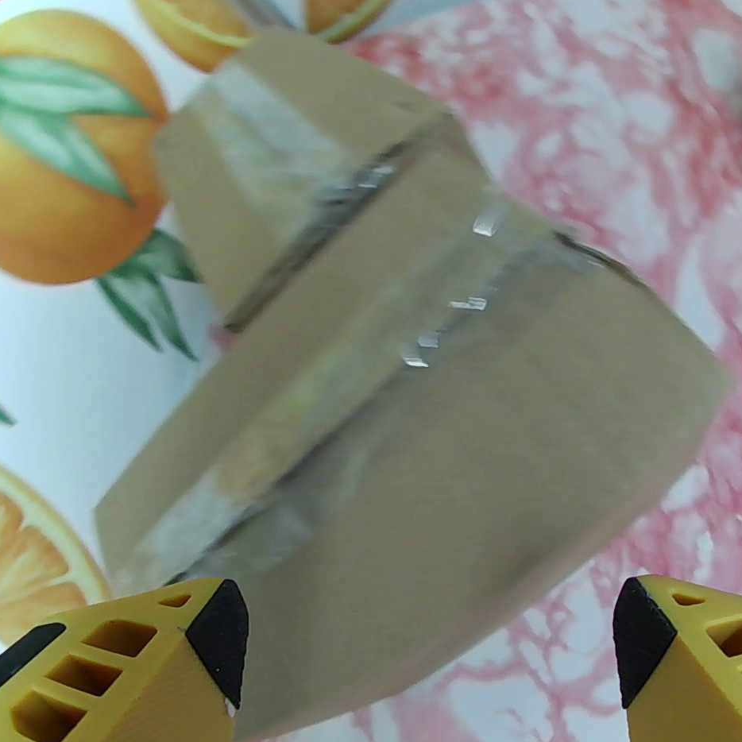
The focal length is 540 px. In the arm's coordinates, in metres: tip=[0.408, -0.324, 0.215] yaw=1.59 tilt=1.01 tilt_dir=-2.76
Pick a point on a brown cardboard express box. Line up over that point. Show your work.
Brown cardboard express box: pixel (460, 399)
Spot straight below the gripper: (488, 586)
Gap right in the image ≈ -0.004 m
Gap up in the image ≈ 0.052 m
Image right, in the arm's axes = (cos(yaw), sin(yaw)) = (cos(1.59), sin(1.59)) = (-0.019, 1.000)
Image up, in the arm's axes = (-sin(yaw), cos(yaw)) = (-1.000, -0.019)
Move = gap right × image right + gap up × image up = -0.004 × (-0.019, 1.000) + 0.052 × (-1.000, -0.019) = (-0.052, -0.005) m
New position = tip + move = (0.408, -0.324) + (-0.052, -0.005) = (0.356, -0.329) m
Length of the move = √((-0.052)² + (-0.005)²) = 0.052 m
Lined up to begin with (within 0.02 m)? 0.052 ≥ 0.02, so no
